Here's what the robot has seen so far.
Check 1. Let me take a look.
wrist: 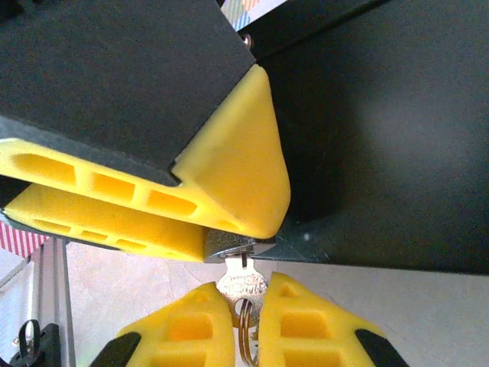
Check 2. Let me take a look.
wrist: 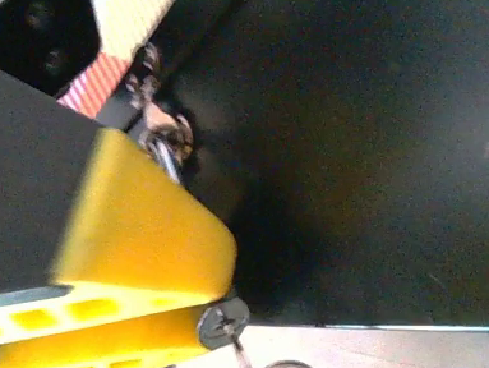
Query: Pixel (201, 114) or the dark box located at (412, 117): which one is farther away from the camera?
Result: pixel (201, 114)
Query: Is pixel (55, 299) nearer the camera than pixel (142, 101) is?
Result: yes
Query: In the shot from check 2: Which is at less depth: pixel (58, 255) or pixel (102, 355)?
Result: pixel (58, 255)
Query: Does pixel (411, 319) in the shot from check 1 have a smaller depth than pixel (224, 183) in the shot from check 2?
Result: no
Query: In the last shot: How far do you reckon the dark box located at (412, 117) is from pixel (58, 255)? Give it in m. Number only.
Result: 0.064
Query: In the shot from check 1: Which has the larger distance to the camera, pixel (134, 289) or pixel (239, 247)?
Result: pixel (134, 289)
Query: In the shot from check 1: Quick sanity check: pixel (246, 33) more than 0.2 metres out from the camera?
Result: no
